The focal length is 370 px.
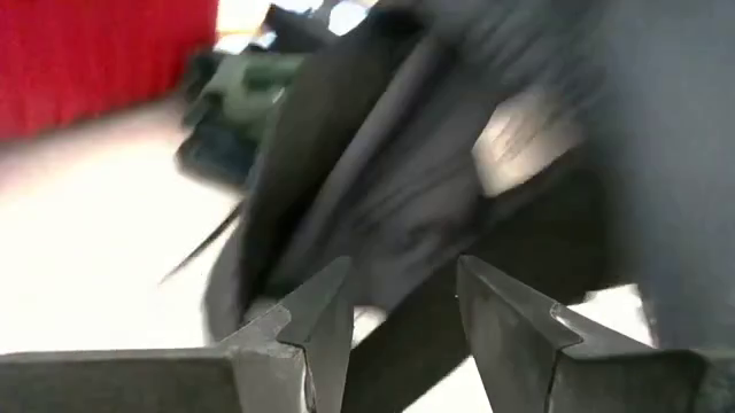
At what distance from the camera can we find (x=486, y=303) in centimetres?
8.4

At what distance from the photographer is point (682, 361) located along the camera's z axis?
0.037m

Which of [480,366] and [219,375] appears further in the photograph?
[480,366]

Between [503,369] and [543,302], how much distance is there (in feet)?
0.054

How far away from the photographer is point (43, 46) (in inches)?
11.28

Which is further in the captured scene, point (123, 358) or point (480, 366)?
point (480, 366)

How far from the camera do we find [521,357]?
0.069 m

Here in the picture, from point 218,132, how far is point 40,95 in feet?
0.462

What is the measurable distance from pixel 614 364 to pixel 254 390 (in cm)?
4.4

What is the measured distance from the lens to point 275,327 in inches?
2.55

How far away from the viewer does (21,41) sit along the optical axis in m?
0.269

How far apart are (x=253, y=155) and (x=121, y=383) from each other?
14.18 inches

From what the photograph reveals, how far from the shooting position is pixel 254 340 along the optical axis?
6.1cm

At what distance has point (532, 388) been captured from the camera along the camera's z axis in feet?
0.215

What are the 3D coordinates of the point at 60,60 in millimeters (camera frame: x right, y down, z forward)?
(-256, -124, 304)

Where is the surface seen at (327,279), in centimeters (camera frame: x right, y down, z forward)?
(-1.0, 1.6, 8.8)
